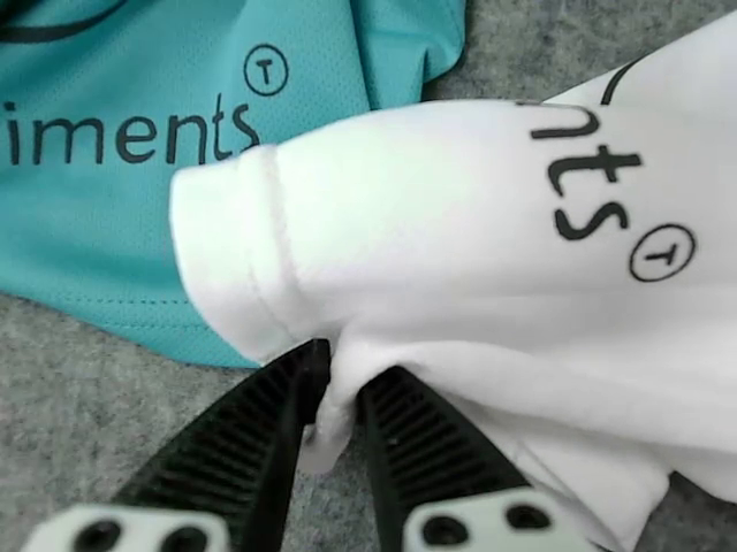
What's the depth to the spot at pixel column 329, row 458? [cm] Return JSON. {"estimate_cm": 12.7}
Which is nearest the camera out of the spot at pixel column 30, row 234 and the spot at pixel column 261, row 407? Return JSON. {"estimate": "spot at pixel column 261, row 407"}
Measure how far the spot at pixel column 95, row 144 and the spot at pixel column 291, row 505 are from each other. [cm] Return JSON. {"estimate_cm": 10.8}
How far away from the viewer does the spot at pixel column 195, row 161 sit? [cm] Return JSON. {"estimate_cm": 13.9}
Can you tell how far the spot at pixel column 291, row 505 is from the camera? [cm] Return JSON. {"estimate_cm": 13.3}
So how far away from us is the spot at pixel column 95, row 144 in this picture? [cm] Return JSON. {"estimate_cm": 14.2}
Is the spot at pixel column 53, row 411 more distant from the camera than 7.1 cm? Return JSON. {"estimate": true}
